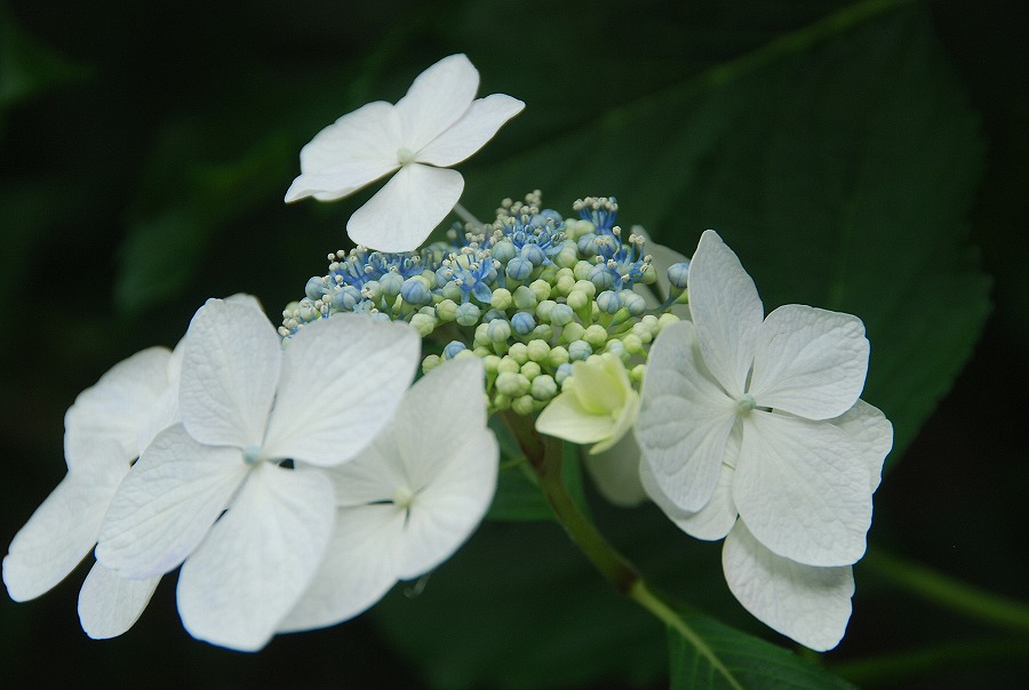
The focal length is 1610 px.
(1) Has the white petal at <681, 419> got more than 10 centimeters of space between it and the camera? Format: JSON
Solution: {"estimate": true}
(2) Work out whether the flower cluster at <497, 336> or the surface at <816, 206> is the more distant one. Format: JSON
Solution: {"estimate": "surface at <816, 206>"}
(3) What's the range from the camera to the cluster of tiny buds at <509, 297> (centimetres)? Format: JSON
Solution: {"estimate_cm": 22.6}
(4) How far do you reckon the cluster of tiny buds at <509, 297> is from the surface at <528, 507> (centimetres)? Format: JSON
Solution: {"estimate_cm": 5.3}
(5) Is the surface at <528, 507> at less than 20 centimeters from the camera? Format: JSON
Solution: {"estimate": false}
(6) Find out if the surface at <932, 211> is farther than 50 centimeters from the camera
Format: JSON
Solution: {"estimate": false}
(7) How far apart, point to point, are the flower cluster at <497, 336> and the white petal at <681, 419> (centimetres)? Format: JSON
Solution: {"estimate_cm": 2.9}
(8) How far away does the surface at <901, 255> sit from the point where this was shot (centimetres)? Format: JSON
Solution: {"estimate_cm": 28.8}
